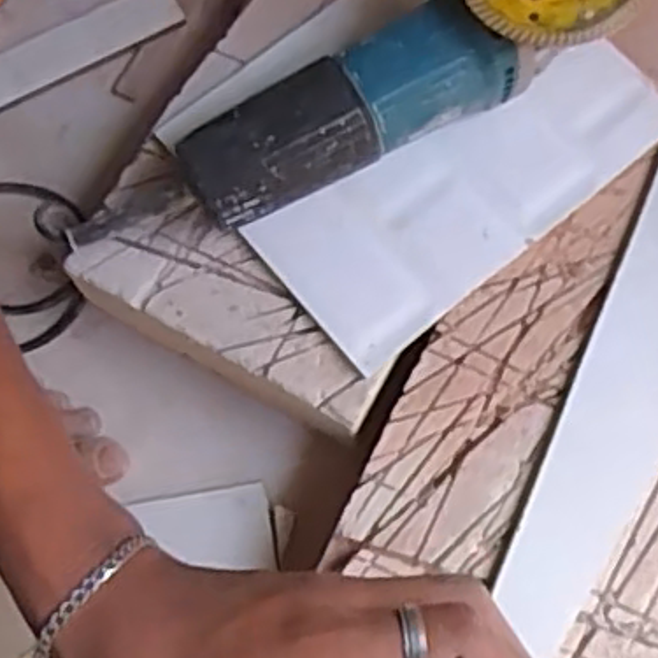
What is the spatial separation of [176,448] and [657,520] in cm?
28.5

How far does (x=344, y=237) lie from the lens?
0.56 m

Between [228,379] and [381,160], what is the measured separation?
0.550 ft

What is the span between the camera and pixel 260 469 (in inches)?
23.77

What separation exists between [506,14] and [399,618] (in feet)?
1.07

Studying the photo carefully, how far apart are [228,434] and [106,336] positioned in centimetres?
10.5

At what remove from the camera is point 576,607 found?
508 millimetres

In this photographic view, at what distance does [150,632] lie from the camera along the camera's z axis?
31.8 centimetres

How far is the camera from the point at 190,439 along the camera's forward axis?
0.61 meters

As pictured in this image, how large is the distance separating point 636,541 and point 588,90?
10.14 inches

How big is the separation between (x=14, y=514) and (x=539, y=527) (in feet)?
0.95

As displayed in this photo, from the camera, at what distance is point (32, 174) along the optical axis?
663mm

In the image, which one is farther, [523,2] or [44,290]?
[44,290]

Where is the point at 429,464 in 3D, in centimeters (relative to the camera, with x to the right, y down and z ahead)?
(5.4, 7.3, 53.4)

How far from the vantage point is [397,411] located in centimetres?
54.2

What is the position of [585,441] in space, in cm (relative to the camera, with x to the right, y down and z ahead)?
(13.8, 6.1, 53.3)

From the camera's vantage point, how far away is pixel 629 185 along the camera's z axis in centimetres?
57.5

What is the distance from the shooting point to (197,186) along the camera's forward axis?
1.688 feet

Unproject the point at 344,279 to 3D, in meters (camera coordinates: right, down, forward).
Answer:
(0.009, -0.028, 0.558)
